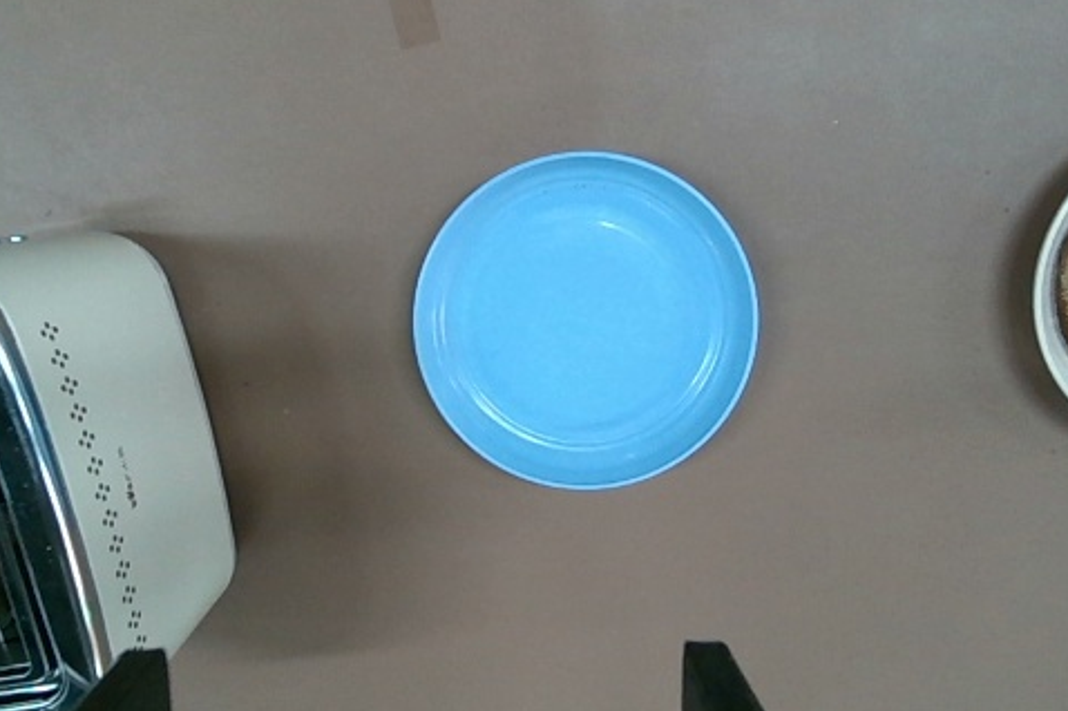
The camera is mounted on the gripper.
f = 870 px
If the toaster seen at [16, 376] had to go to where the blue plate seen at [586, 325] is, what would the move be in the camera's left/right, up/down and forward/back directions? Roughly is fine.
26 centimeters right, 2 centimeters up and 15 centimeters forward
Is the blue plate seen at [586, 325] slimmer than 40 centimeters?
yes
